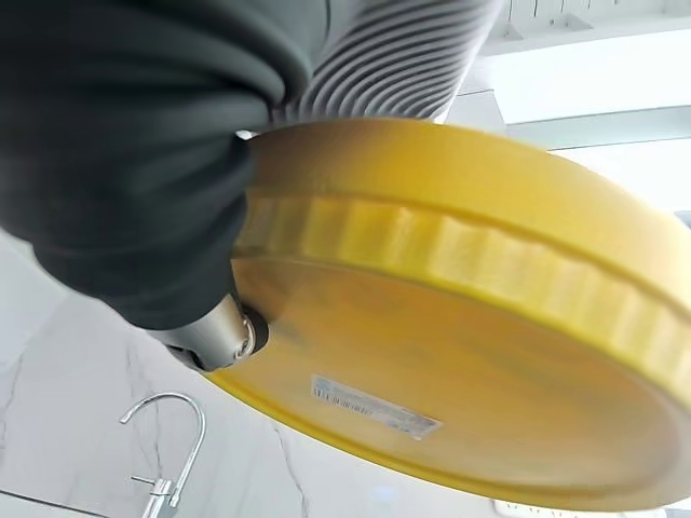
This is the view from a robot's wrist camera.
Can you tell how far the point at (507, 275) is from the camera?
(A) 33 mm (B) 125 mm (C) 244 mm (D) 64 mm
(D) 64 mm

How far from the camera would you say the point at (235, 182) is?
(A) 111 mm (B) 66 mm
(B) 66 mm

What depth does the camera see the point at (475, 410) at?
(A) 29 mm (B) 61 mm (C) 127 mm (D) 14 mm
(C) 127 mm

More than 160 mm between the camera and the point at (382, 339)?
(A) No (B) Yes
(A) No

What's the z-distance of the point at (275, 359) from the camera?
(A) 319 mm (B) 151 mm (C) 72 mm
(B) 151 mm

